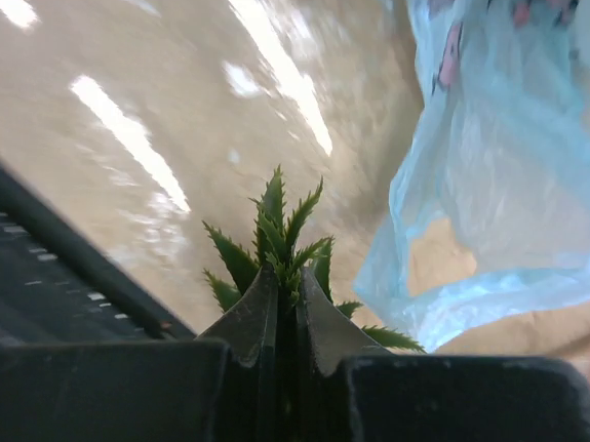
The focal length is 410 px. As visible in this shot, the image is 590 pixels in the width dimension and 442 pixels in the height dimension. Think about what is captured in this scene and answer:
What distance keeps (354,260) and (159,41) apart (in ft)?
0.690

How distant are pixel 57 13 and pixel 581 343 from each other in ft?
1.887

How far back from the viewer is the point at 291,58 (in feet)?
0.822

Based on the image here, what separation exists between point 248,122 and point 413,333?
0.166m

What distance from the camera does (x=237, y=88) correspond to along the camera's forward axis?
9.82 inches

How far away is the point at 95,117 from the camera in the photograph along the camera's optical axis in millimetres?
235

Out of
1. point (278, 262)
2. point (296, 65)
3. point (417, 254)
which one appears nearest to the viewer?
point (278, 262)

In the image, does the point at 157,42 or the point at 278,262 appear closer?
the point at 278,262

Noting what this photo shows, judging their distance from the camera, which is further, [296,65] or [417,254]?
[417,254]

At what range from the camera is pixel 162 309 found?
0.983ft

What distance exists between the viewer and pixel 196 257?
29.0 centimetres

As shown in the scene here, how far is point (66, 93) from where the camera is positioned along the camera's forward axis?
225 millimetres

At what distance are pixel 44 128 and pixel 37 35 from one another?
0.050 m

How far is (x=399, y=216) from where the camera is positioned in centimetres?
28.3

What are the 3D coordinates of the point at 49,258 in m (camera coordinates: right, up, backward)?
(-0.160, -0.025, -0.259)

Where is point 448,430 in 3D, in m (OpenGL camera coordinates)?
(0.011, -0.015, -0.029)

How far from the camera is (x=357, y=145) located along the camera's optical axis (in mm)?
287

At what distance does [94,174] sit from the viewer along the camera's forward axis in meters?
0.248

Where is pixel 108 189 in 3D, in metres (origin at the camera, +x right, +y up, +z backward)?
(-0.118, 0.020, -0.253)

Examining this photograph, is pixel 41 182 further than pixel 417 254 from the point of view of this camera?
No

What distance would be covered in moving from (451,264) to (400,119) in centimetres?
14.7

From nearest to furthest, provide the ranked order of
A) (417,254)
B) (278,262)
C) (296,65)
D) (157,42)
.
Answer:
1. (278,262)
2. (157,42)
3. (296,65)
4. (417,254)

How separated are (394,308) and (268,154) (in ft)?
0.422
